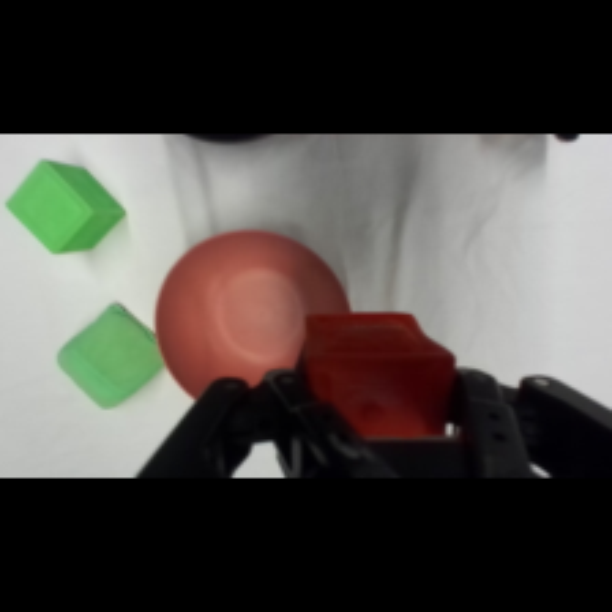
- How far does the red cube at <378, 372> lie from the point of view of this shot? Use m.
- Around 0.116m.
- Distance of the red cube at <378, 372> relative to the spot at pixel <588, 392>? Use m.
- roughly 0.365m
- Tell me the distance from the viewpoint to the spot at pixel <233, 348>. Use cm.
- It's 34.9cm away.
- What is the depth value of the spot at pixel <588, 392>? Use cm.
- 34.9cm from the camera.
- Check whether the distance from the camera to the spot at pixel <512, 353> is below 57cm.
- Yes.
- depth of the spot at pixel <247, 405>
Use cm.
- 11.0cm, roughly.
